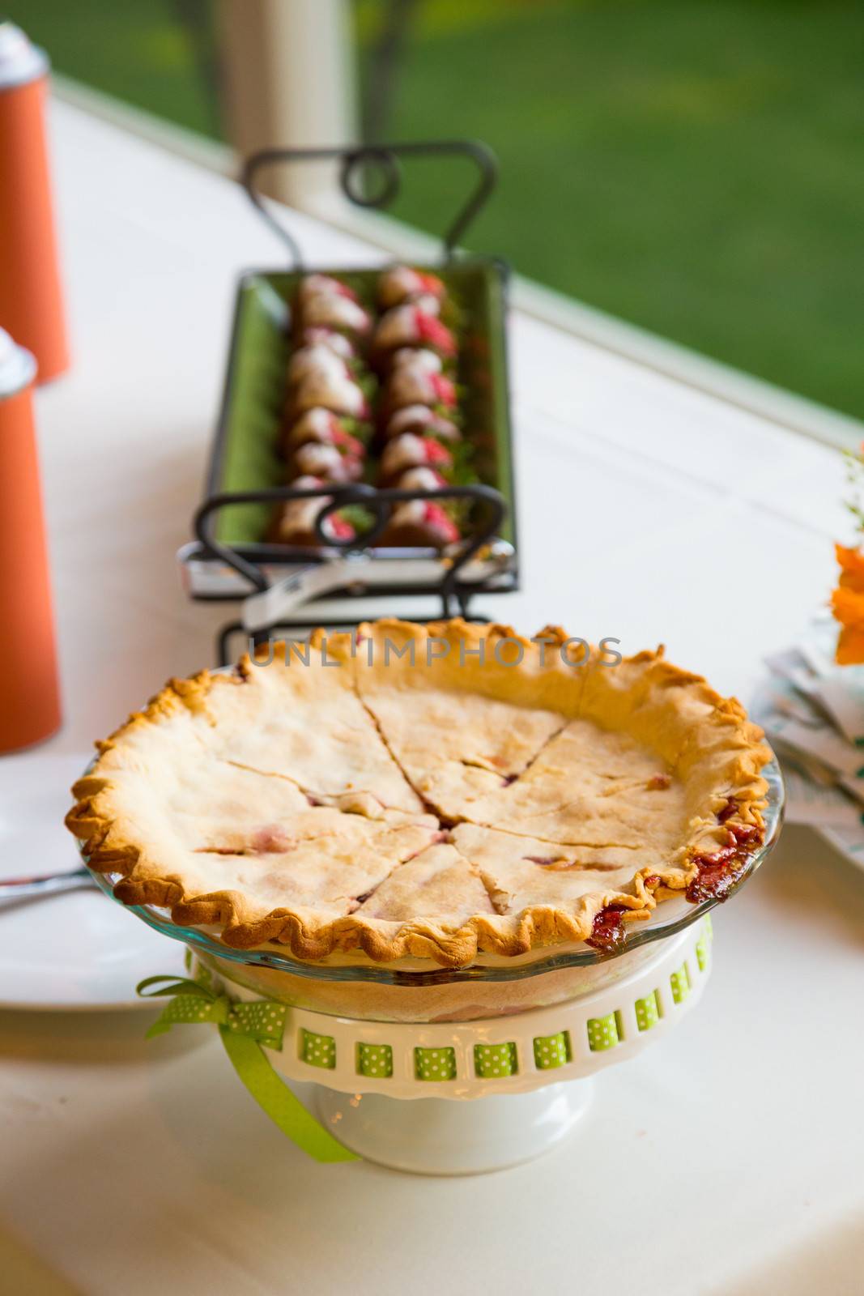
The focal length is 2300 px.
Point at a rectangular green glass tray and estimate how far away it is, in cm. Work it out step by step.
Position in the image: (266, 394)
Edge pixels: (214, 444), (504, 343)
Size in the image = sqrt((504 - 214)^2 + (444 - 343)^2) = 307 px
Physical size ≈ 17.8 cm
Distance from the camera = focal length * physical size / size in the image = 2300 * 17.8 / 307 = 133.4 cm
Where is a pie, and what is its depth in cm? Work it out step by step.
Position in the image: (423, 792)
Edge pixels: (71, 813), (760, 782)
Size in the image = sqrt((760 - 71)^2 + (813 - 782)^2) = 690 px
Physical size ≈ 25.2 cm
Distance from the camera = focal length * physical size / size in the image = 2300 * 25.2 / 690 = 84.0 cm
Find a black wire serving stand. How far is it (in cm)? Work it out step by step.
Position in the image: (362, 552)
Edge pixels: (330, 622), (401, 144)
Size in the image = sqrt((401 - 330)^2 + (622 - 144)^2) = 483 px
Physical size ≈ 22.4 cm
Distance from the camera = focal length * physical size / size in the image = 2300 * 22.4 / 483 = 106.7 cm
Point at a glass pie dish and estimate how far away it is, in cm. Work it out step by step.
Position in the image: (451, 986)
Edge pixels: (114, 898), (762, 862)
Size in the image = sqrt((762 - 114)^2 + (898 - 862)^2) = 649 px
Physical size ≈ 21.5 cm
Distance from the camera = focal length * physical size / size in the image = 2300 * 21.5 / 649 = 76.2 cm
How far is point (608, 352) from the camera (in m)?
1.49
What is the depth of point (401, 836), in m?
0.83
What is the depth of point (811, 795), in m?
0.99
